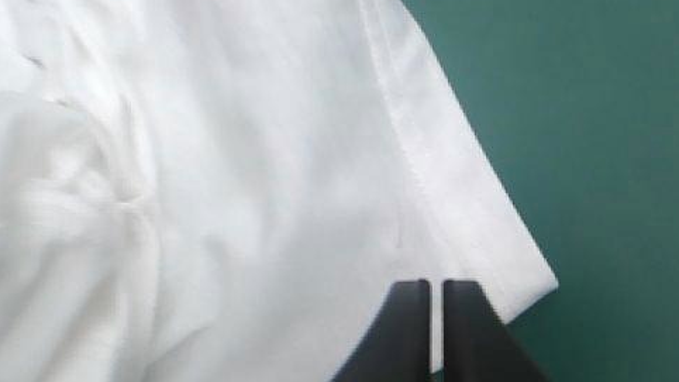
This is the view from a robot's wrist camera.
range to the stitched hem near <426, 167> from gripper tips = 0.093 metres.
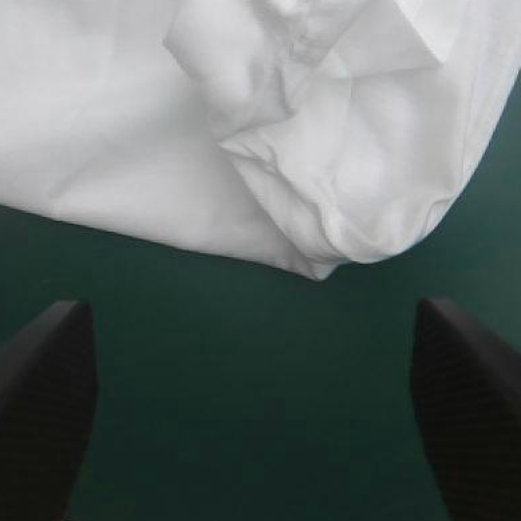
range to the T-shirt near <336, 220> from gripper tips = 0.101 metres.
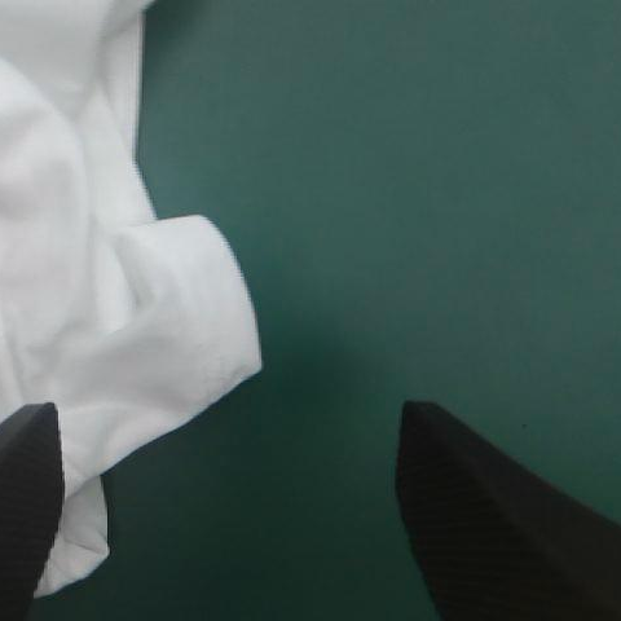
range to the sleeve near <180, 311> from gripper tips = 0.066 metres.
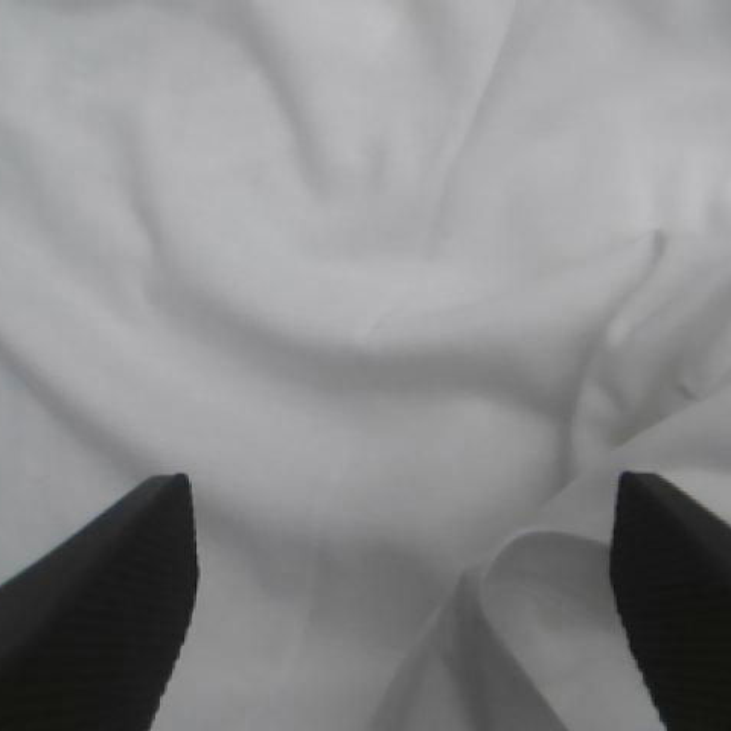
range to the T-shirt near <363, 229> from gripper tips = 0.105 metres.
